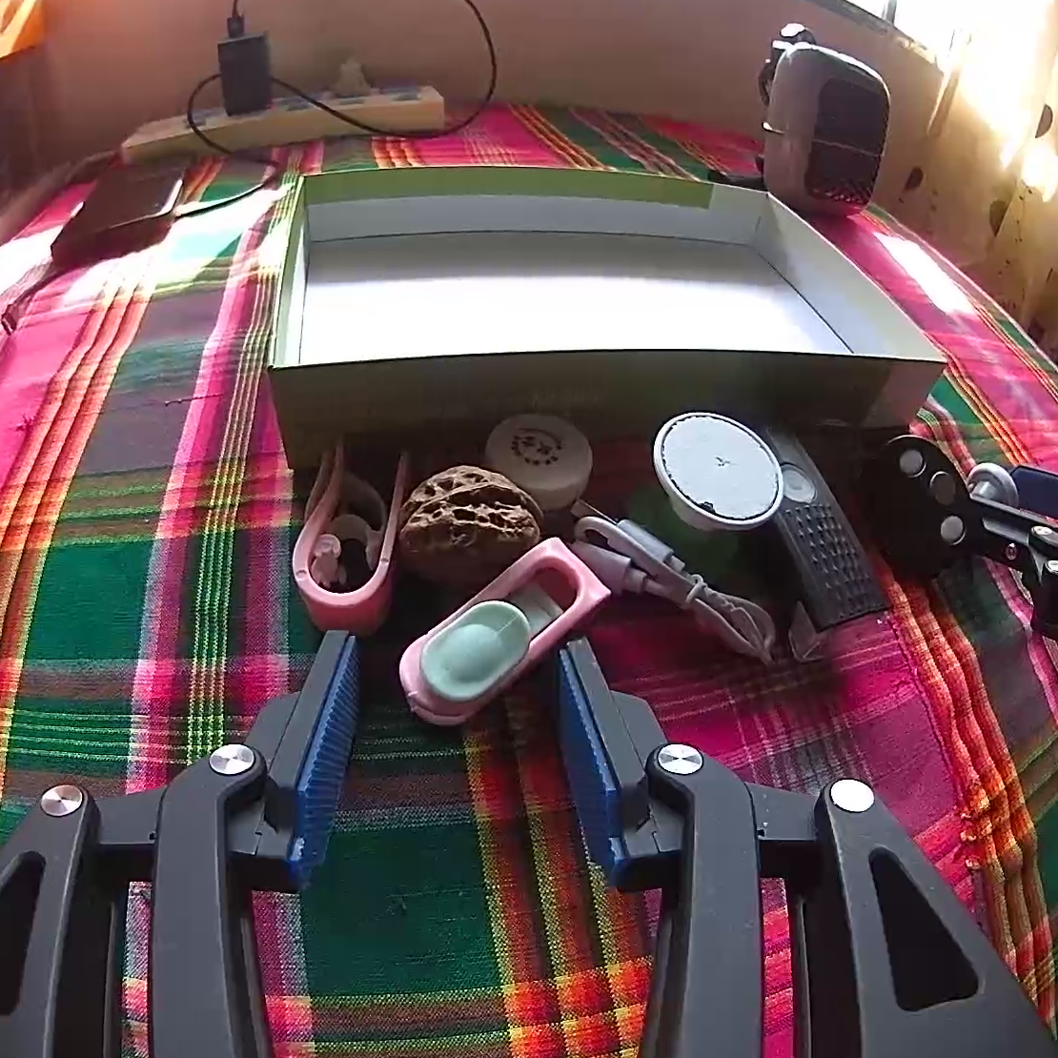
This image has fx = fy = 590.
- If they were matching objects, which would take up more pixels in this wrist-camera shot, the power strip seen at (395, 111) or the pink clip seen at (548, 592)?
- the pink clip
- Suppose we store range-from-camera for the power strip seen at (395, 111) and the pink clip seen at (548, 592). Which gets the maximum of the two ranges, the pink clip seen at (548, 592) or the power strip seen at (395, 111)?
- the power strip
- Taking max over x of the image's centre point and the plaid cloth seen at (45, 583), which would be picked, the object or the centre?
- the centre
